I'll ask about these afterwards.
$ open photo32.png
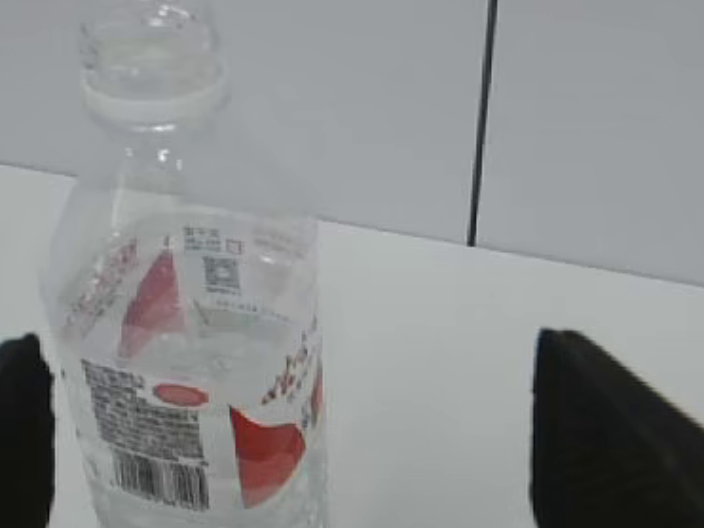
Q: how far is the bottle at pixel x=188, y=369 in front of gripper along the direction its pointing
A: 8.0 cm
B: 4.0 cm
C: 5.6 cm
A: A
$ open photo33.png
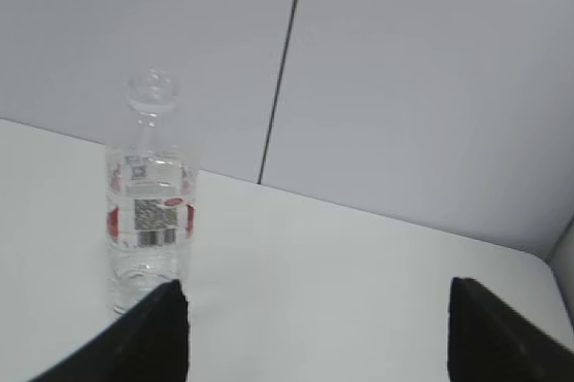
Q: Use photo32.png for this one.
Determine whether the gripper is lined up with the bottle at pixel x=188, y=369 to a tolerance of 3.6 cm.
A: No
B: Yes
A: A
